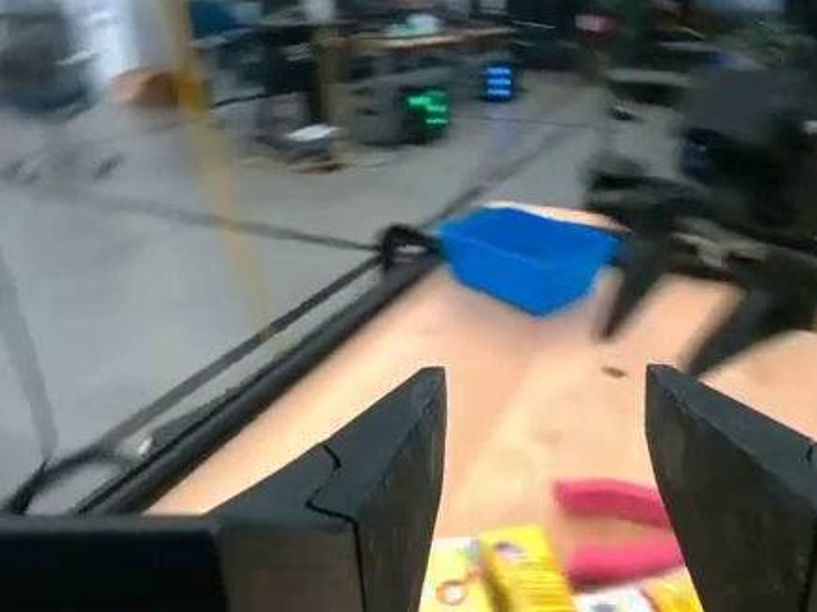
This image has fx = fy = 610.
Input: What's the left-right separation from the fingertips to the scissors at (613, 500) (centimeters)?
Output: right: 6.1
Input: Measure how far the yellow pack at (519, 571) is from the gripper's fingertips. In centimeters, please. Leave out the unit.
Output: 21.3
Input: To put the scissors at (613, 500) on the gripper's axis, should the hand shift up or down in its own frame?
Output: down
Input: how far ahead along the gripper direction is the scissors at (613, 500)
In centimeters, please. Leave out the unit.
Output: 18.2
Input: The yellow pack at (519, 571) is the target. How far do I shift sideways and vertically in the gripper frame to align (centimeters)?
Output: right: 0.5 / down: 17.2
